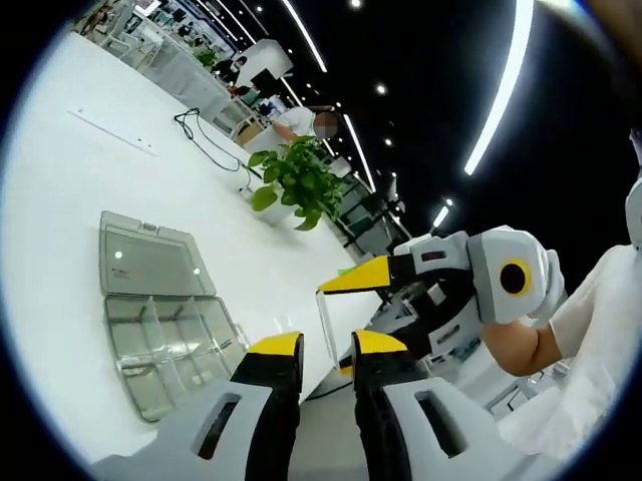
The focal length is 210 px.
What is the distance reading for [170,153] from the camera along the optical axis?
0.398 m

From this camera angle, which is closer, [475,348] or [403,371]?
[403,371]

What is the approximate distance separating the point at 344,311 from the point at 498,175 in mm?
3085

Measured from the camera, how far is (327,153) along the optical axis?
17.528ft

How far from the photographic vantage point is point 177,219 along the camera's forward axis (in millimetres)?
313

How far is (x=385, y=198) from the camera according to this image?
2.199 m

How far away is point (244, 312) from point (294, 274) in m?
0.291

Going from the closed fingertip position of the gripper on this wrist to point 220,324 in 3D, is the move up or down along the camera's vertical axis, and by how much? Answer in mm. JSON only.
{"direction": "down", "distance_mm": 50}

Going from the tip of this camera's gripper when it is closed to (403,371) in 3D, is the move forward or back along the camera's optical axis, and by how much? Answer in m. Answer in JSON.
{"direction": "back", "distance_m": 0.049}

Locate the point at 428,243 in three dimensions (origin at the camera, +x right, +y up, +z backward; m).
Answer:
(0.078, -0.003, -0.147)

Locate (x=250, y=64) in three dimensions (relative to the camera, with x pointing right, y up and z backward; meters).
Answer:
(-1.756, 4.087, -3.437)

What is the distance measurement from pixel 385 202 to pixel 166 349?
2294 mm

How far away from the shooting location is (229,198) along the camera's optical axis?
0.566 meters

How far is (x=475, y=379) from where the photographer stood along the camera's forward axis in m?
1.412

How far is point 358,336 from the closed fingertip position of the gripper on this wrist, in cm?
2.5

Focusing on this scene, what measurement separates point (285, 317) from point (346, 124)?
17.234 feet

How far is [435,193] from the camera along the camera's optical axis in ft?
13.510

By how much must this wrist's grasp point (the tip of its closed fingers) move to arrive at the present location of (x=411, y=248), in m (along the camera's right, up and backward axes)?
(0.058, 0.052, -0.027)

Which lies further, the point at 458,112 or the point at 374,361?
the point at 458,112

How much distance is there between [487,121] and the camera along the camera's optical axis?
1.390 m

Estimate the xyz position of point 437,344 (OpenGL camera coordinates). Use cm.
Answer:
(8.4, -7.9, -12.8)

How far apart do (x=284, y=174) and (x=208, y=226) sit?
307 millimetres

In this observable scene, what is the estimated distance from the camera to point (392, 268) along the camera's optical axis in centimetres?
13.5

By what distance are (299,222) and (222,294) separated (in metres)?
0.806

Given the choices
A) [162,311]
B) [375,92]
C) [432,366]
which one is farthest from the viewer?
[375,92]

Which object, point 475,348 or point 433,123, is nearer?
point 475,348

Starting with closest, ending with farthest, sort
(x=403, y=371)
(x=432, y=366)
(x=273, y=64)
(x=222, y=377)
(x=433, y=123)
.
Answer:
(x=403, y=371), (x=222, y=377), (x=432, y=366), (x=433, y=123), (x=273, y=64)
